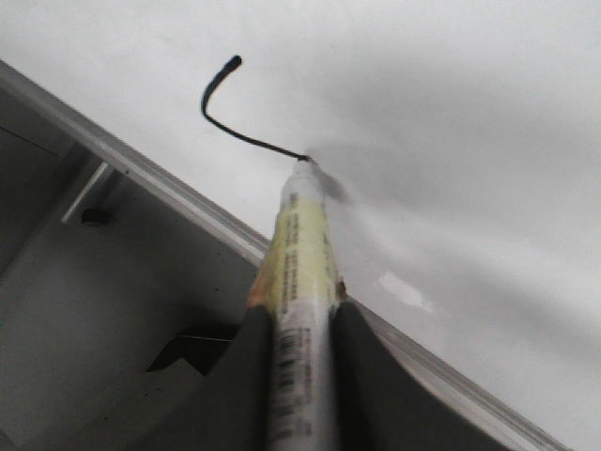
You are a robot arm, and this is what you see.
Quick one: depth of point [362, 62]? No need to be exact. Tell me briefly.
15 centimeters from the camera.

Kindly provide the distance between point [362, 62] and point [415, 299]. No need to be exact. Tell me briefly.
Somewhere around 10 centimeters.

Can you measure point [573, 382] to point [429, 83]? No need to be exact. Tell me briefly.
12 centimeters or so.

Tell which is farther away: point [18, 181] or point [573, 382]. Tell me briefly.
Looks like point [18, 181].

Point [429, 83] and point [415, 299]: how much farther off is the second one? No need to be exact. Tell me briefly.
5 centimeters farther.

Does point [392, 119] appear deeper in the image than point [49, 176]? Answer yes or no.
No.

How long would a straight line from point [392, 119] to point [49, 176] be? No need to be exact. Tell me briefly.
Close to 124 centimeters.

